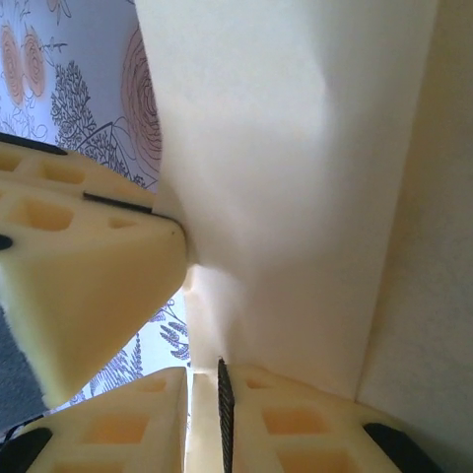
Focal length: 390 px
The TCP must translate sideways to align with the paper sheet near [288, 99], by 12 millimeters right.
